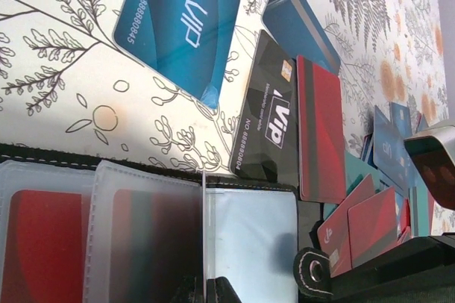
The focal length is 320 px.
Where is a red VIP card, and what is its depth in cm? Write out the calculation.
Pixel: (322, 147)
Edges: (319, 67), (323, 202)
Size in the image = √((323 - 319)² + (202 - 67)²) = 135 px
Actual size ≈ 8.8 cm
Distance from the camera = focal length × actual size / size in the image = 320 × 8.8 / 135 = 20.9 cm
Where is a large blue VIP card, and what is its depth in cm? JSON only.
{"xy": [175, 33], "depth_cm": 13.2}
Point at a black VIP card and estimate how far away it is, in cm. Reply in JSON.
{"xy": [265, 158], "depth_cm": 16.6}
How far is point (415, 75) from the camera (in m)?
0.391
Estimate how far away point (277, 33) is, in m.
0.184
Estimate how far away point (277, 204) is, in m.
0.158
